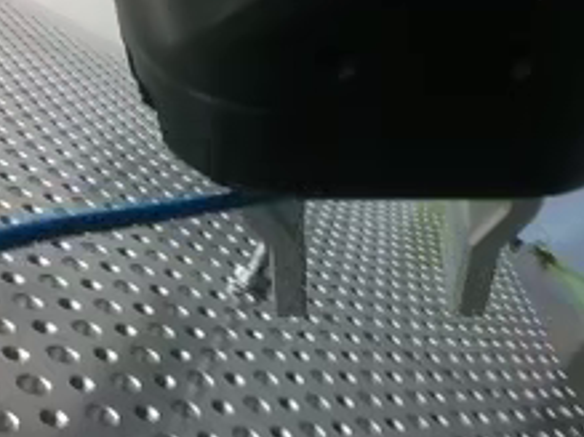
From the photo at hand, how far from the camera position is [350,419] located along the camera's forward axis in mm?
276

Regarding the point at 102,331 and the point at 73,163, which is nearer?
the point at 102,331

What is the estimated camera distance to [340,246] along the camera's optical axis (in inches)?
18.07

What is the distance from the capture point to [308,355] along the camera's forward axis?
0.309 m

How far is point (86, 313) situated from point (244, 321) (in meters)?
0.068

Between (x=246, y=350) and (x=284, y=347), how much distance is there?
21 millimetres

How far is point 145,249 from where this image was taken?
0.335 metres

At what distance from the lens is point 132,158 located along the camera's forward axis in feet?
1.446

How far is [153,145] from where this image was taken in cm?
48.4

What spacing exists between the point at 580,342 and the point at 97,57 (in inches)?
16.24

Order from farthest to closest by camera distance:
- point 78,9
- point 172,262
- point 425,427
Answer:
point 78,9
point 172,262
point 425,427

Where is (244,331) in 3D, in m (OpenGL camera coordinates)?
(-0.018, -0.043, -0.303)

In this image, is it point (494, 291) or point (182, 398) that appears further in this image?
point (494, 291)

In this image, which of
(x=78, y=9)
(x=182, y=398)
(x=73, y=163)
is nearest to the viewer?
(x=182, y=398)

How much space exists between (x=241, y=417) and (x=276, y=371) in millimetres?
39

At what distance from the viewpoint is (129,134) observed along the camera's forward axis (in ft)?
1.577

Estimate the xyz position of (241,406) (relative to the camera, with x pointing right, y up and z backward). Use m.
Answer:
(-0.016, -0.059, -0.254)

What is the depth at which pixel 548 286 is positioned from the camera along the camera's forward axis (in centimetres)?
60.6

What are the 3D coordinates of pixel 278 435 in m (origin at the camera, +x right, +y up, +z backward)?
(-0.004, -0.068, -0.251)

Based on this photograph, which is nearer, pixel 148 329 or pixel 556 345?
pixel 148 329

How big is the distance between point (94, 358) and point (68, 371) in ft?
0.044

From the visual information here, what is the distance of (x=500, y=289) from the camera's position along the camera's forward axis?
0.530 metres

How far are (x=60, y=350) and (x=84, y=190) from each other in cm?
13.8
